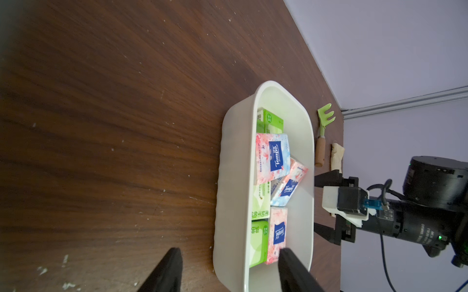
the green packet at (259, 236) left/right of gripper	right
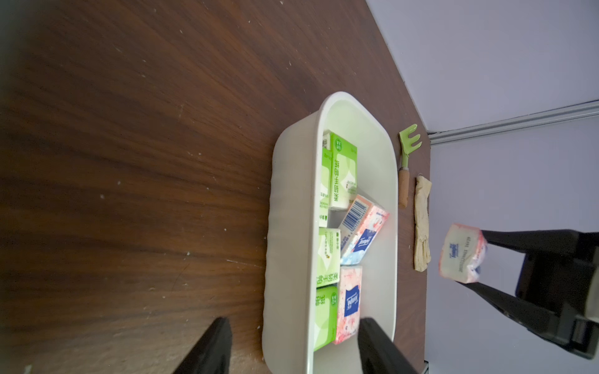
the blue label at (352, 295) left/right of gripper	right
